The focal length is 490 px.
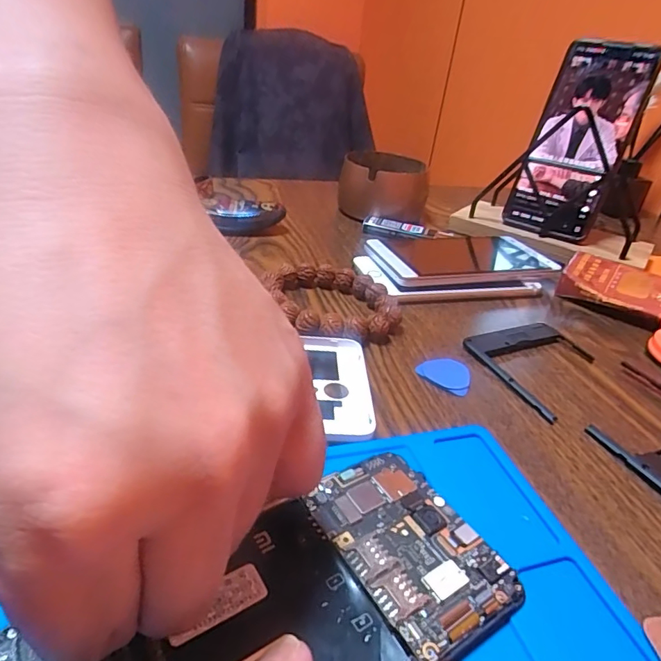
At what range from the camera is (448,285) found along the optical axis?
34.4cm

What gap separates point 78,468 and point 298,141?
1.04m

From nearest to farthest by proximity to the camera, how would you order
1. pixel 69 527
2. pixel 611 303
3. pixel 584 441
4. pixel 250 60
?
pixel 69 527, pixel 584 441, pixel 611 303, pixel 250 60

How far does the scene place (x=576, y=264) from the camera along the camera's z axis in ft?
1.26

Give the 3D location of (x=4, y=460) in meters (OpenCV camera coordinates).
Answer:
(-0.053, 0.021, 0.079)

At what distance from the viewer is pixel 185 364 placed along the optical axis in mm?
99

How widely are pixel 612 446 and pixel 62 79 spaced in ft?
0.84

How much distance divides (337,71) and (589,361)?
0.93m

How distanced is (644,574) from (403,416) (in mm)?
110

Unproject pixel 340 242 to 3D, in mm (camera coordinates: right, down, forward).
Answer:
(9, -76, 425)

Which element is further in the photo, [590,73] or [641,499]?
[590,73]

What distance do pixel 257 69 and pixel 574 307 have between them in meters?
0.91

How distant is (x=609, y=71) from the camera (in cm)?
41.0

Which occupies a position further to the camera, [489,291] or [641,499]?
[489,291]

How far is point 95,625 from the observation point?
0.10 metres

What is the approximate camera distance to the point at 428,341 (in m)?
0.30

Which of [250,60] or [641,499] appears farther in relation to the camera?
[250,60]

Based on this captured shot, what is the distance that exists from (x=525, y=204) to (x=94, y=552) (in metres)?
0.45

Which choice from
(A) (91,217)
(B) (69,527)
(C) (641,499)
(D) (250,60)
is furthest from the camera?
(D) (250,60)

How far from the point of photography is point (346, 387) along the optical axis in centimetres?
25.2

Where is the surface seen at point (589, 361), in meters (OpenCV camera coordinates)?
(0.158, 0.019, 0.298)

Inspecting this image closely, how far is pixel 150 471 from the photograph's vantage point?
8.8 centimetres

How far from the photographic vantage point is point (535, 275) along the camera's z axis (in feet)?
1.23
